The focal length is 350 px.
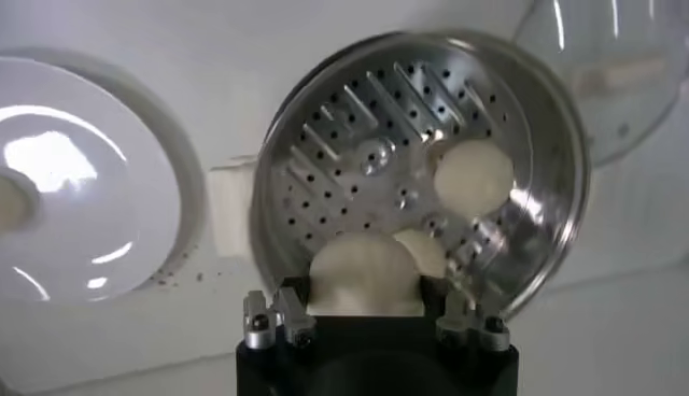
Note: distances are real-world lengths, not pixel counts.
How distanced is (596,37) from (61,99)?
686 mm

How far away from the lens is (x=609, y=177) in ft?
1.856

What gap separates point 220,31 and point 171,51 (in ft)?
0.203

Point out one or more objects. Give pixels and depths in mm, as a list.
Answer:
- steamer (355, 118): 333 mm

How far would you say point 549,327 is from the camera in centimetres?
56.7

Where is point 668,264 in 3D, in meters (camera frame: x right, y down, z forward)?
(0.603, 0.122, 0.659)

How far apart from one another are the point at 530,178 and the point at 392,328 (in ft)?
0.944

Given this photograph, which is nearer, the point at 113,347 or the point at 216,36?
the point at 216,36

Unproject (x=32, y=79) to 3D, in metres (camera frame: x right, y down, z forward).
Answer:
(-0.353, -0.135, 0.391)

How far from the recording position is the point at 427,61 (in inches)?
12.57

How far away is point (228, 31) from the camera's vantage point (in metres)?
0.415

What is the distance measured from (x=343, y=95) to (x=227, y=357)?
1.632 feet

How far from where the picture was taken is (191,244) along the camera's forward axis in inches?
20.05

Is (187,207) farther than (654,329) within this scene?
No

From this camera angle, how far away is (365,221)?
0.375 m

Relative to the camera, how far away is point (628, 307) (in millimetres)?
591

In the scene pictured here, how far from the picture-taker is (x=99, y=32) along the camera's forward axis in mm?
397

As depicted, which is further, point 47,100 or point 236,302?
point 236,302
